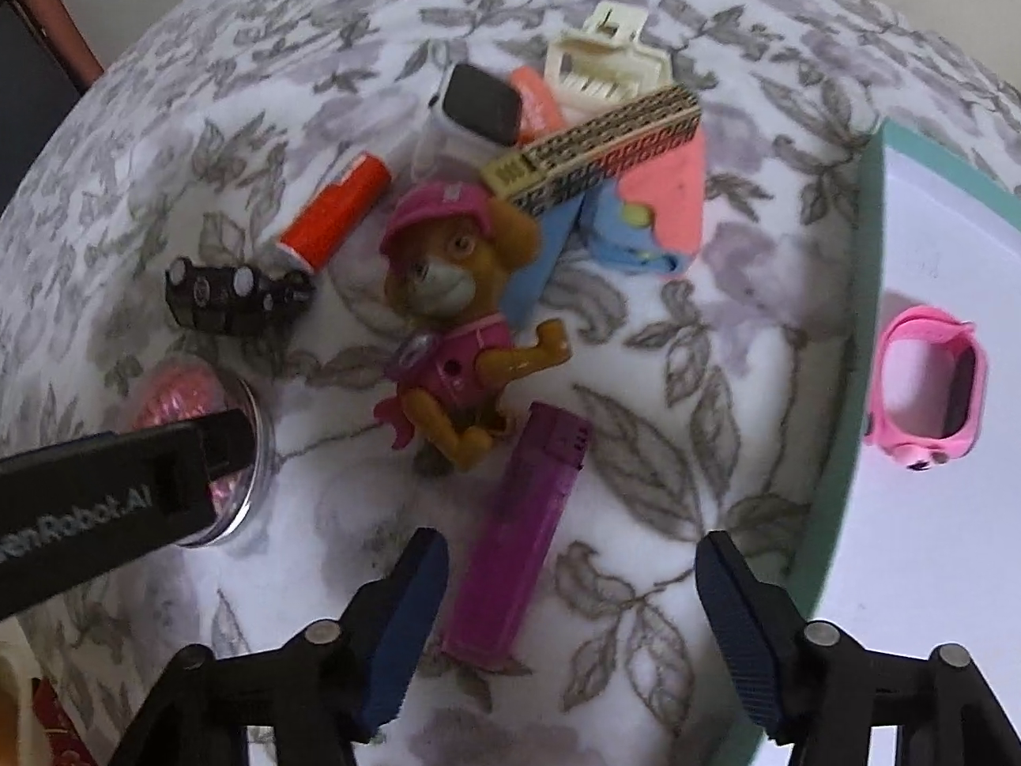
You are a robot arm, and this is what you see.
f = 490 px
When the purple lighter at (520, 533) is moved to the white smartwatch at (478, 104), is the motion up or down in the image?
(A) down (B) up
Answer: (B) up
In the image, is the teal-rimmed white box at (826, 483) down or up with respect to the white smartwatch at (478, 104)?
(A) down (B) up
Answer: (A) down
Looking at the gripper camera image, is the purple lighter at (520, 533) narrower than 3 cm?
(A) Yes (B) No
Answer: (A) Yes
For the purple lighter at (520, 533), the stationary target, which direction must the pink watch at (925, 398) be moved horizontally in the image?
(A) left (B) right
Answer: (A) left
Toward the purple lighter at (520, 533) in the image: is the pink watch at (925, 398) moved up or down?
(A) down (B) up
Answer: (A) down
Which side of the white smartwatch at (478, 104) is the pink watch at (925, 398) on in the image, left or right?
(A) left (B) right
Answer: (B) right
